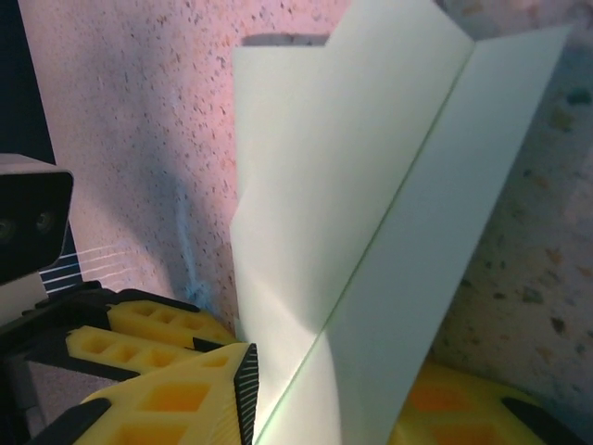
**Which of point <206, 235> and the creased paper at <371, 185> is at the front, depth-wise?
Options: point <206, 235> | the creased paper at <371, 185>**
the creased paper at <371, 185>

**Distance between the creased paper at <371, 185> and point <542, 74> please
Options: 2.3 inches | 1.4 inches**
1.4 inches

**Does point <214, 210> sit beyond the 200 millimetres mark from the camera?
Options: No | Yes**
No

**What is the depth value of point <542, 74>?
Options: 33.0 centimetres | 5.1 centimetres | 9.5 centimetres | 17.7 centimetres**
5.1 centimetres

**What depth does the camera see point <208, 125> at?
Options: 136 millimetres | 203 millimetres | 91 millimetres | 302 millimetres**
136 millimetres

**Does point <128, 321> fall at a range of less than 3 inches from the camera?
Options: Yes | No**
No

